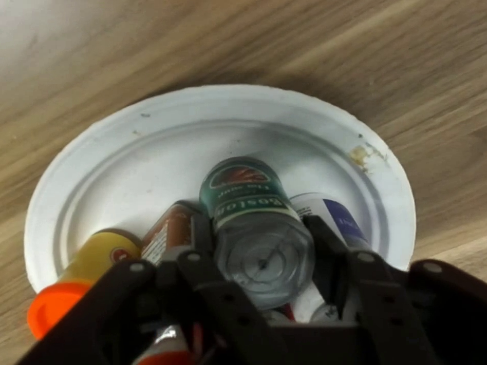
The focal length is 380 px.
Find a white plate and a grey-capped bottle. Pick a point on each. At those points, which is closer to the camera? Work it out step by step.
White plate: pixel (133, 166), depth: about 20.0 cm
Grey-capped bottle: pixel (263, 250), depth: about 15.2 cm
Compare the depths: 15.2 < 20.0
Answer: grey-capped bottle
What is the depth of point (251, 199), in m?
0.166
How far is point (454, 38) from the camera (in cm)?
16.8
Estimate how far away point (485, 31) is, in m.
0.166
